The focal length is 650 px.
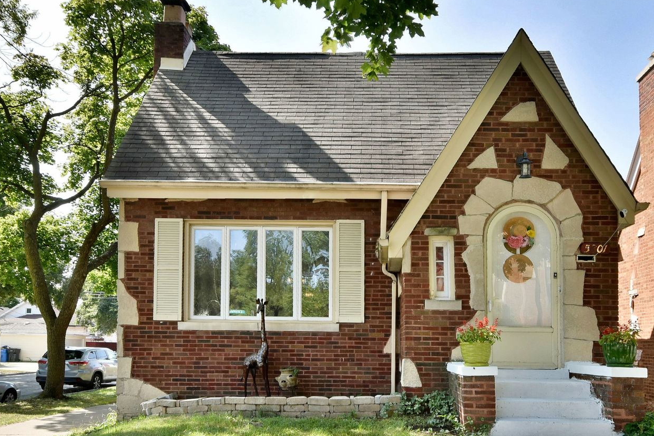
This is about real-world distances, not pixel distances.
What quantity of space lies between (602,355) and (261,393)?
5031 millimetres

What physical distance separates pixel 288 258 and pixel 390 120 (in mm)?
3366

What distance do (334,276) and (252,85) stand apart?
4.77m

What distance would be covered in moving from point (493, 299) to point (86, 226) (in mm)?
16845

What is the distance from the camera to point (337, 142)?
1116cm

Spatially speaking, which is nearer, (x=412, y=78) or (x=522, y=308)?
(x=522, y=308)

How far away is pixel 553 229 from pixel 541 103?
68.5 inches

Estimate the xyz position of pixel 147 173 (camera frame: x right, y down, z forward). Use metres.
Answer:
(-2.82, -0.71, 10.36)

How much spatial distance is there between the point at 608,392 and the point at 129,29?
15273 millimetres

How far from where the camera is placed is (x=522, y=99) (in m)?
8.78

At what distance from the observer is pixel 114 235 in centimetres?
2231

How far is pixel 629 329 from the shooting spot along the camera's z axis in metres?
7.81

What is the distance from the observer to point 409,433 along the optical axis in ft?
24.4

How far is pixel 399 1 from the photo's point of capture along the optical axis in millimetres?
7169

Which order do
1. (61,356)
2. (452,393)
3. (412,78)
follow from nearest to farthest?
(452,393) → (412,78) → (61,356)

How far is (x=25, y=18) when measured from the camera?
1191 cm

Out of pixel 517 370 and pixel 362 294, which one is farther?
pixel 362 294

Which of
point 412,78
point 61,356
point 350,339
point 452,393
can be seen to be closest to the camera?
point 452,393

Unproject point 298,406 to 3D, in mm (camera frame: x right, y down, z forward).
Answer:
(-385, 2605, 8978)

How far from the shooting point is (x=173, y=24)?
13.2 metres

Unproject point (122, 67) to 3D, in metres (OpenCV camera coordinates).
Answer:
(-5.88, -4.35, 19.00)

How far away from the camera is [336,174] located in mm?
10231
